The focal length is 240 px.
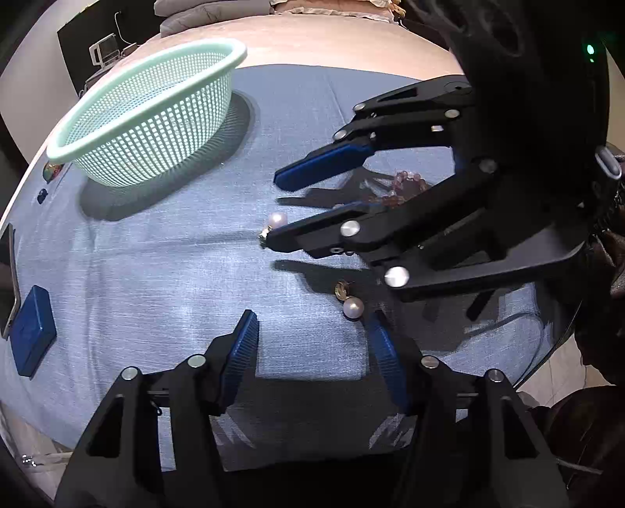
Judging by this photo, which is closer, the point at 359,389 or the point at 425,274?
the point at 425,274

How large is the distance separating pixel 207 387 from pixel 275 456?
0.235ft

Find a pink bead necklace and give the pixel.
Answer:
(402,188)

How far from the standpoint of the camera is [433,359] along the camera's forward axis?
7.4 centimetres

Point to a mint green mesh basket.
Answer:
(156, 117)

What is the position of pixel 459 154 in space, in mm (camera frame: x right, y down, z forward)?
(56, -37, 73)

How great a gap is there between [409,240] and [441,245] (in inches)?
0.48

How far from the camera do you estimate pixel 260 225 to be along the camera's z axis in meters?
0.15

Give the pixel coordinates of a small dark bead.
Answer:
[42,194]

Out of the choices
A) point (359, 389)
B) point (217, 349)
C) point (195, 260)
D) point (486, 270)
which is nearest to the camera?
point (486, 270)

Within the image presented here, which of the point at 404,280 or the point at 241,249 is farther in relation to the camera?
the point at 241,249

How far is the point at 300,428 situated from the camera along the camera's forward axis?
10.2cm

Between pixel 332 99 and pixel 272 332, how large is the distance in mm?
238

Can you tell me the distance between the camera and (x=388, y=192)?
16.5 centimetres

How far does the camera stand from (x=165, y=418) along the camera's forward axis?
0.10m

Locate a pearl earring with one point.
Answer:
(275, 223)

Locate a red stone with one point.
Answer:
[52,170]

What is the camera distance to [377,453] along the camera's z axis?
9.5 centimetres

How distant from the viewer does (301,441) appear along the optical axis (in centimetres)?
9.9

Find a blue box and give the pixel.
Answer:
(32, 329)

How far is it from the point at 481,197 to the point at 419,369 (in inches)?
2.46

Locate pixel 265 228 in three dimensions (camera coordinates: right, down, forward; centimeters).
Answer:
(-2.8, -1.6, 14.4)

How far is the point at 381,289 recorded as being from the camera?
0.442ft
